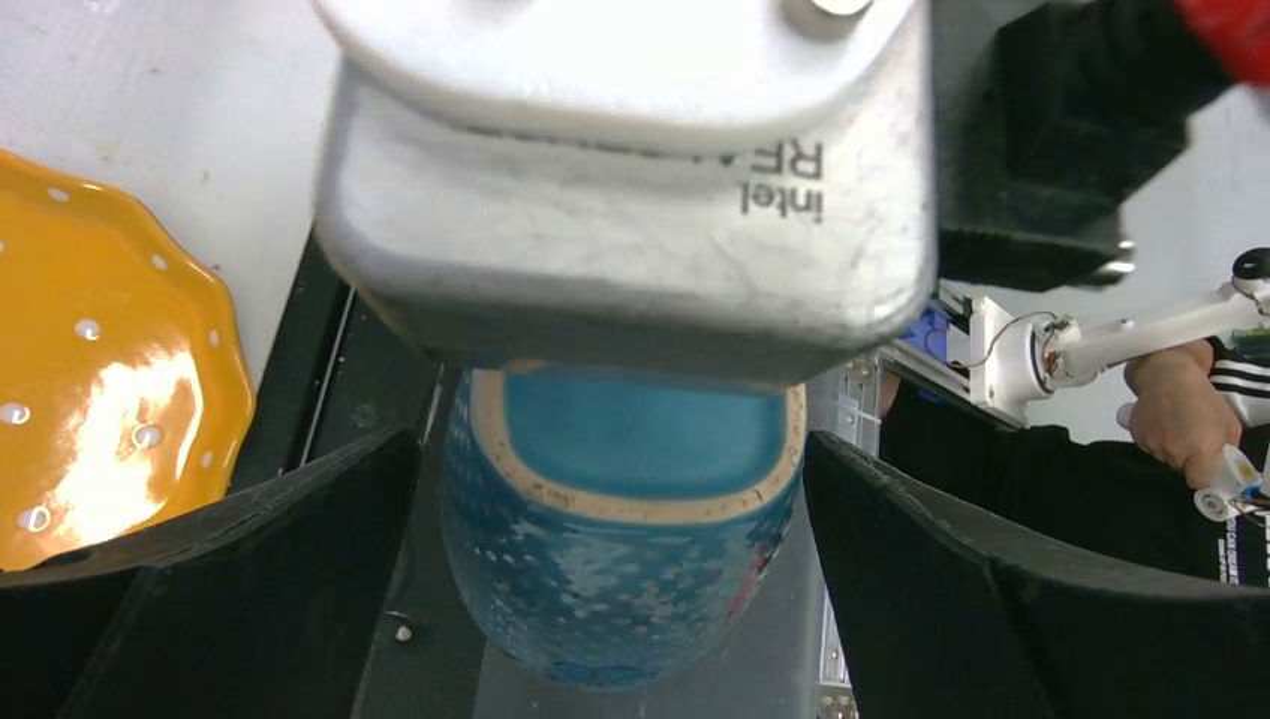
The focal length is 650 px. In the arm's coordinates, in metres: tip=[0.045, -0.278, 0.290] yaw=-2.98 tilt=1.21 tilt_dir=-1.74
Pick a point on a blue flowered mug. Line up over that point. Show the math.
Blue flowered mug: at (623, 483)
Spot straight below the gripper: (303, 470)
Error right in the image ≈ -0.034 m, after correcting for the viewing angle (in raw pixels, the point is right of the landing spot)
Error up in the image ≈ -0.011 m
Image right, in the arm's axes = (cos(yaw), sin(yaw)) = (cos(-2.98), sin(-2.98)) = (-0.987, -0.161)
Image up, in the arm's axes = (-sin(yaw), cos(yaw)) = (0.161, -0.987)
Move = error right × image right + error up × image up = -0.034 × (-0.987, -0.161) + (-0.011) × (0.161, -0.987) = (0.032, 0.016) m
Target = tip + move = (0.045, -0.278) + (0.032, 0.016) = (0.077, -0.262) m
Distance to move = √(0.032² + 0.016²) = 0.036 m
Lined up already (within 0.02 m)? 0.036 ≥ 0.02, so no
